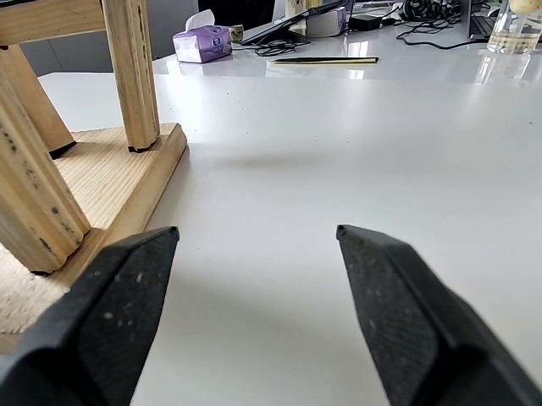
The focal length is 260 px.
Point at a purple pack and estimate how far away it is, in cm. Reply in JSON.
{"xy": [204, 44], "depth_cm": 63.4}
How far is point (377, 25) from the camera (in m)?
0.79
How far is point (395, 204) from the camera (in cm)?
18.7
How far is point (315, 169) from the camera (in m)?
0.23
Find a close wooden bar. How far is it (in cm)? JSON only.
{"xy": [127, 25], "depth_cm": 17.7}
